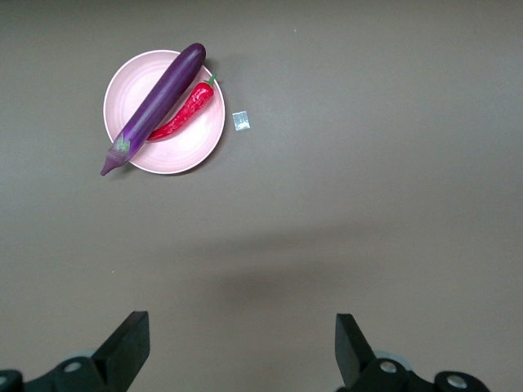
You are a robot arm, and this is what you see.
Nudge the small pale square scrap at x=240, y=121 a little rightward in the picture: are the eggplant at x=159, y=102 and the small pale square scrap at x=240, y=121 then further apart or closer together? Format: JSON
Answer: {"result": "further apart"}
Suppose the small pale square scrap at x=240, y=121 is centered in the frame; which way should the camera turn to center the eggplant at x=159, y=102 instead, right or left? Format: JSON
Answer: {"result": "left"}
